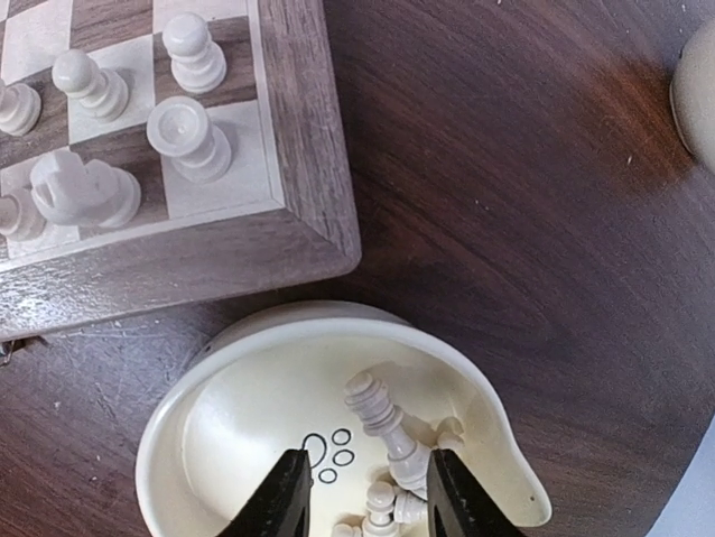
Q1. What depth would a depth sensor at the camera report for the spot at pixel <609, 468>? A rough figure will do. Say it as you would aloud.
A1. Seven inches

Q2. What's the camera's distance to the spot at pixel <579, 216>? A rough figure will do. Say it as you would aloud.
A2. Six inches

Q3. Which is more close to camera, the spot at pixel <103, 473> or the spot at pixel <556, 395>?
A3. The spot at pixel <103, 473>

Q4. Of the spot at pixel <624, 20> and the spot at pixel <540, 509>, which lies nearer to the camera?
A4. The spot at pixel <540, 509>

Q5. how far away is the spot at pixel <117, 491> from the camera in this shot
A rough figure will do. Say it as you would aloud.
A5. Five inches

